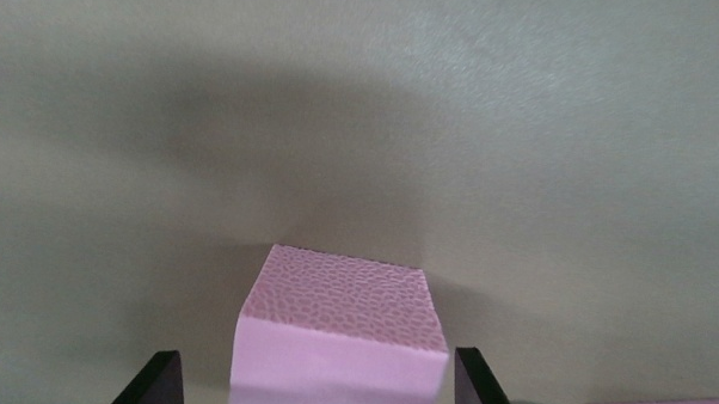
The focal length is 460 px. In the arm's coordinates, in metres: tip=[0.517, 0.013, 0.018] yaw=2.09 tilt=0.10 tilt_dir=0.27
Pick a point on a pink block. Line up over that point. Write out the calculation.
Pink block: pixel (333, 378)
Where the gripper would land: (318, 357)
Gap right in the picture: about 0.007 m
Gap up in the picture: about 0.017 m, ignoring height (the point only appears below the landing spot because of the viewpoint)
Picture right, in the arm's axes = (cos(yaw), sin(yaw)) = (cos(2.09), sin(2.09)) = (-0.496, 0.868)
Picture up, in the arm's axes = (-sin(yaw), cos(yaw)) = (-0.868, -0.496)
Move = gap right * picture right + gap up * picture up = 0.007 * (-0.496, 0.868) + 0.017 * (-0.868, -0.496) = (-0.018, -0.002) m
Goal = tip + move = (0.517, 0.013) + (-0.018, -0.002) = (0.499, 0.011) m
Distance to move = sqrt((-0.018)^2 + (-0.002)^2) = 0.018 m
Lined up to begin with (within 0.02 m)? 0.018 < 0.02, so yes
